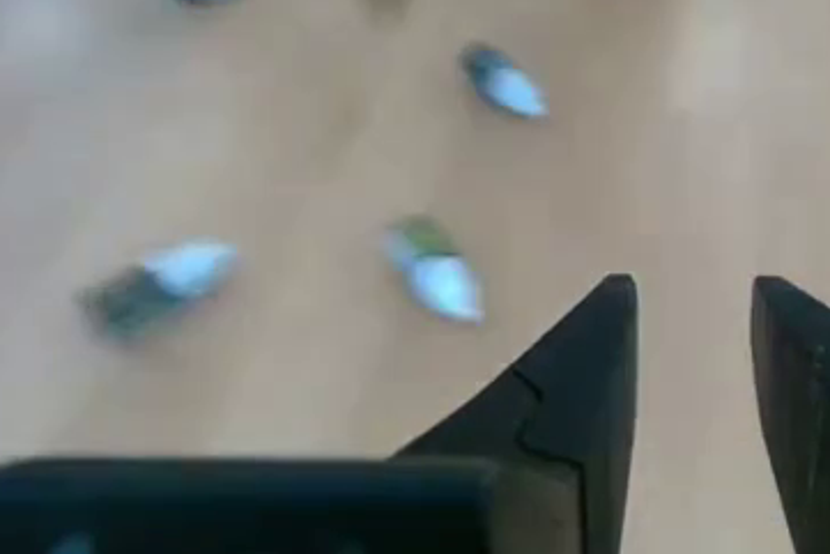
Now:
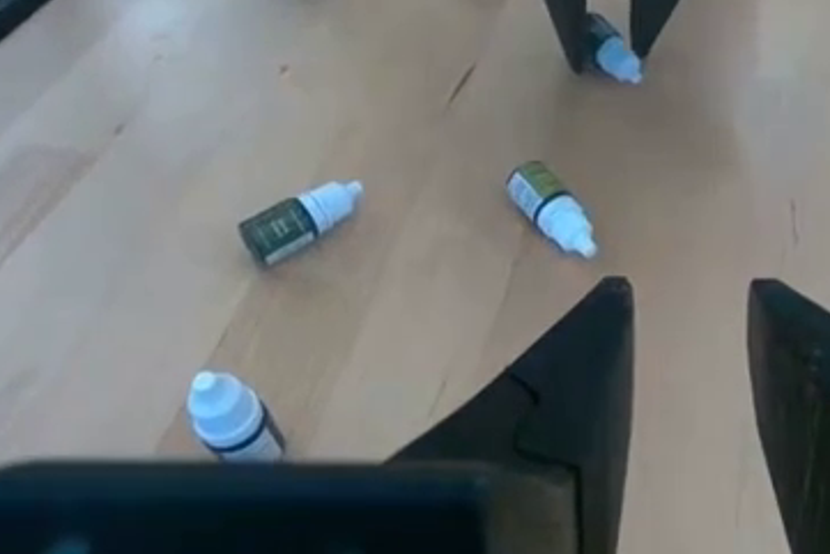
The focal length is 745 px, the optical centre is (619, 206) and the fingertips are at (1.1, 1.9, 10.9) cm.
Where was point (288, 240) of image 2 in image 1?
[144, 309]
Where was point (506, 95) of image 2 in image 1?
[401, 130]
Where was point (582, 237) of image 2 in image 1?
[462, 304]
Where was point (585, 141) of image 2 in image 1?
[479, 184]
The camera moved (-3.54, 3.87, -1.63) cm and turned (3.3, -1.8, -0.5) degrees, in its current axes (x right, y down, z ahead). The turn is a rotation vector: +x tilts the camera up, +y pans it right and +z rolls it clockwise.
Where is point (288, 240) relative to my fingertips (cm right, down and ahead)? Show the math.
Match in image 1: (144, 309)
Lens distortion: small
With the camera's turn undone = (144, 309) rotated by (-3.3, 1.8, 0.5) degrees = (171, 347)
Shift in x = 171 - 288 = -117 px
Pixels from centre = 171 - 619 = -448 px
Depth = (focal length × move right - pixels from centre × move ahead) / shift = (745 × (-3.54) - (-448) × (-1.63)) / (-117) = (-2637.3 - 730.24) / (-117) = -3367.54 / (-117) = 28.8 cm
Right of the camera = (x - centre x) × depth / focal length = (288 - 619) × 28.8 / 745 = -12.8 cm
Down from the camera = (y - centre y) × depth / focal length = (240 - 206) × 28.8 / 745 = 1.3 cm
Offset = (right, down, depth) - fingertips = (-12.8, 1.3, 28.8) - (1.1, 1.9, 10.9) = (-13.9, -0.6, 17.9) cm
Between the fingers? no
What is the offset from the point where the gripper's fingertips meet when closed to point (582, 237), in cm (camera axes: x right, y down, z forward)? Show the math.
Match in image 1: (462, 304)
Lens distortion: small
With the camera's turn undone = (462, 304) rotated by (-3.3, 1.8, 0.5) degrees = (484, 346)
Shift in y = 346 - 237 = 109 px
Pixels from centre = 346 - 206 = 140 px
Depth = (focal length × move down - pixels from centre × move ahead) / shift = (745 × 3.87 - 140 × (-1.63)) / 109 = (2883.15 - (-228.2)) / 109 = 3111.35 / 109 = 28.5 cm
Right of the camera = (x - centre x) × depth / focal length = (582 - 619) × 28.5 / 745 = -1.4 cm
Down from the camera = (y - centre y) × depth / focal length = (237 - 206) × 28.5 / 745 = 1.2 cm
Offset = (right, down, depth) - fingertips = (-1.4, 1.2, 28.5) - (1.1, 1.9, 10.9) = (-2.5, -0.7, 17.6) cm
Between the fingers? no
